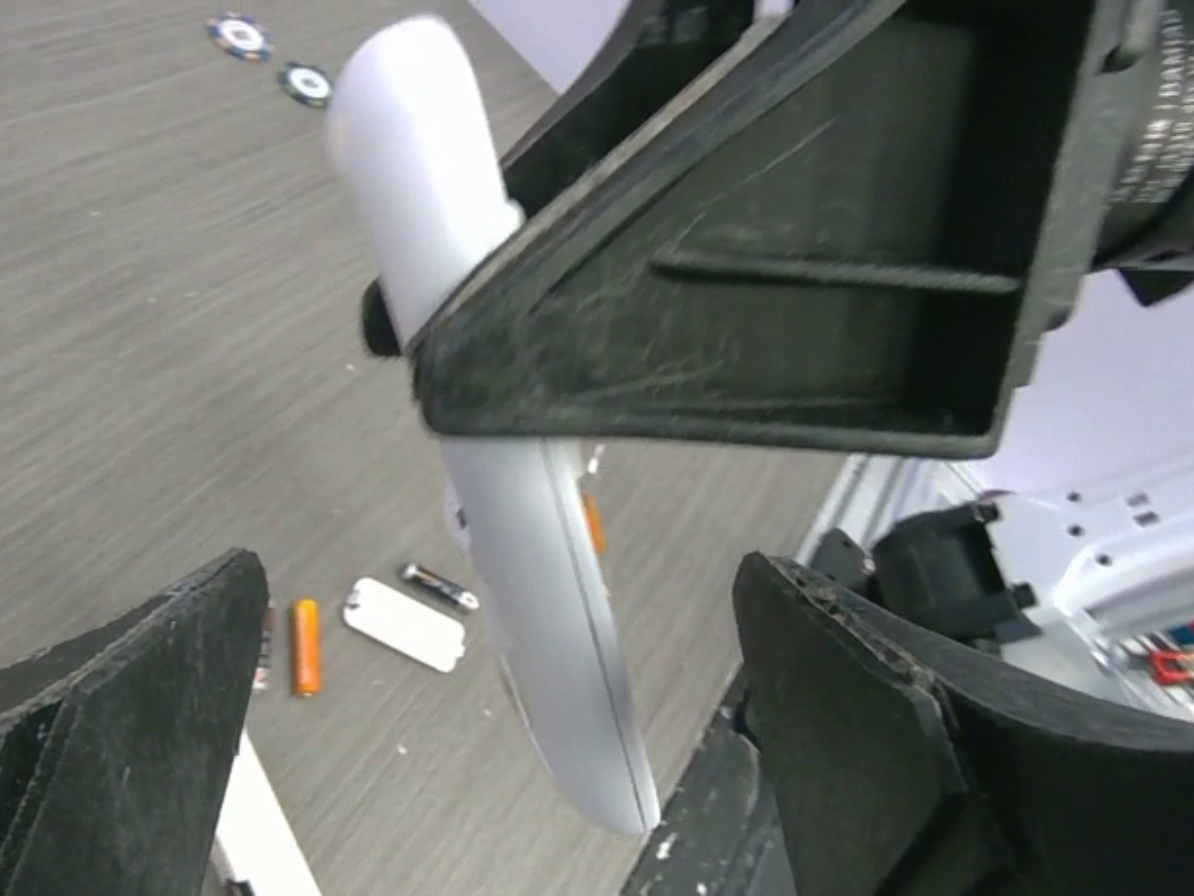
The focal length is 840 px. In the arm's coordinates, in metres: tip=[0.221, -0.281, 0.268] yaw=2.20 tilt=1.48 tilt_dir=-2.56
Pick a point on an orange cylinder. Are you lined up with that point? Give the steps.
Orange cylinder: pixel (302, 618)
Where the gripper would land if lowered vertically: (511, 573)
Offset right in the picture: about 0.019 m, after correcting for the viewing angle (in raw pixels, the point is left of the landing spot)
Offset up in the picture: about 0.092 m, after correcting for the viewing angle (in raw pixels, the point is below the landing spot)
Picture right, in the arm's axes = (cos(yaw), sin(yaw)) = (cos(2.20), sin(2.20)) = (-0.589, 0.808)
Picture up, in the arm's axes = (-sin(yaw), cos(yaw)) = (-0.808, -0.589)
Move = offset right * picture right + offset up * picture up = 0.019 * (-0.589, 0.808) + 0.092 * (-0.808, -0.589) = (-0.086, -0.039) m
New position = tip + move = (0.221, -0.281) + (-0.086, -0.039) = (0.135, -0.320) m
Length of the move = sqrt((-0.086)^2 + (-0.039)^2) = 0.094 m
Lined up (within 0.02 m)? 0.094 >= 0.02, so no
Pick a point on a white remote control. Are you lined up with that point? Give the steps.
White remote control: pixel (411, 150)
Where the gripper would land if lowered vertically: (511, 573)
Offset right in the picture: about -0.043 m
Offset up in the picture: about 0.024 m
Picture right, in the arm's axes = (cos(yaw), sin(yaw)) = (cos(2.20), sin(2.20)) = (-0.589, 0.808)
Picture up, in the arm's axes = (-sin(yaw), cos(yaw)) = (-0.808, -0.589)
Move = offset right * picture right + offset up * picture up = -0.043 * (-0.589, 0.808) + 0.024 * (-0.808, -0.589) = (0.006, -0.049) m
New position = tip + move = (0.221, -0.281) + (0.006, -0.049) = (0.227, -0.330) m
Length of the move = sqrt(0.006^2 + (-0.049)^2) = 0.049 m
Lined up (within 0.02 m)? 0.049 >= 0.02, so no
